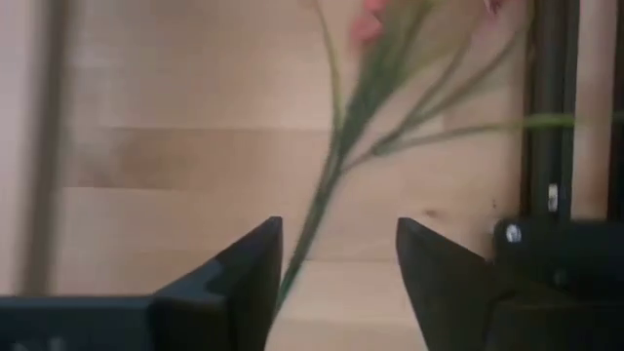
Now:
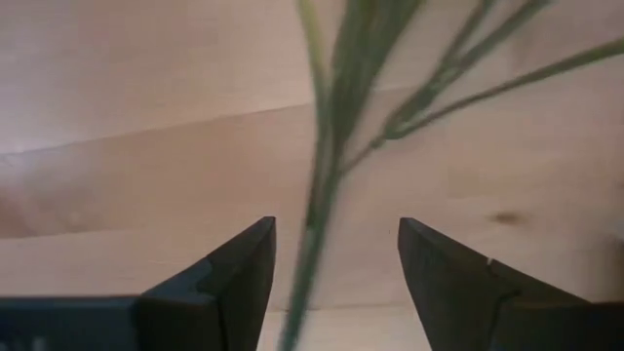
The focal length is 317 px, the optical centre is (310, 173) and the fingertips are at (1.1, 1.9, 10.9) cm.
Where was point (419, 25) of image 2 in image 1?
[396, 96]
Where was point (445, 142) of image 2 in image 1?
[402, 165]
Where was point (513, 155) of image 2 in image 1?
[438, 176]
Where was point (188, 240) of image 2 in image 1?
[227, 204]
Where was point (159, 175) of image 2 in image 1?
[215, 157]
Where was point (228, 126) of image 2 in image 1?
[260, 135]
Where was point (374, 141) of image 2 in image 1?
[364, 156]
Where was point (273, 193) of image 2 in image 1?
[287, 179]
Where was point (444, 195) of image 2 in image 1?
[399, 195]
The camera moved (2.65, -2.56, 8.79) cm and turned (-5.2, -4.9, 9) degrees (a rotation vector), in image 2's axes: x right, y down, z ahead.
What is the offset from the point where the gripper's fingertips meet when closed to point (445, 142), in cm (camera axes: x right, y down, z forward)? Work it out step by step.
In image 1: (402, 165)
Lens distortion: small
Corrected for the turn = (402, 165) rotated by (5.2, 4.9, -9) degrees = (428, 118)
Parallax in y = 118 − 142 = -24 px
Pixels from centre = 118 − 173 = -55 px
Depth = (focal length × move down − pixels from centre × move ahead) ÷ parallax = (317 × (-2.56) − (-55) × 8.79) ÷ (-24) = (-811.52 − (-483.45)) ÷ (-24) = -328.07 ÷ (-24) = 13.7 cm
Right of the camera = (x − centre x) × depth ÷ focal length = (445 − 310) × 13.7 ÷ 317 = 5.8 cm
Down from the camera = (y − centre y) × depth ÷ focal length = (142 − 173) × 13.7 ÷ 317 = -1.3 cm
From the fingertips = (right, down, depth) − fingertips = (5.8, -1.3, 13.7) − (1.1, 1.9, 10.9) = (4.7, -3.2, 2.8) cm
Between the fingers? no
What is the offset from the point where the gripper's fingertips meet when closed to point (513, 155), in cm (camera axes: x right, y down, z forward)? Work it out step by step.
In image 1: (438, 176)
Lens distortion: small
Corrected for the turn = (438, 176) rotated by (5.2, 4.9, -9) degrees = (468, 124)
Parallax in x = 468 − 513 = -45 px
Pixels from centre = 468 − 310 = 158 px
Depth = (focal length × move right − pixels from centre × move ahead) ÷ parallax = (317 × 2.65 − 158 × 8.79) ÷ (-45) = (840.05 − 1388.82) ÷ (-45) = -548.77 ÷ (-45) = 12.2 cm
Right of the camera = (x − centre x) × depth ÷ focal length = (513 − 310) × 12.2 ÷ 317 = 7.8 cm
Down from the camera = (y − centre y) × depth ÷ focal length = (155 − 173) × 12.2 ÷ 317 = -0.7 cm
From the fingertips = (right, down, depth) − fingertips = (7.8, -0.7, 12.2) − (1.1, 1.9, 10.9) = (6.7, -2.6, 1.3) cm
Between the fingers? no
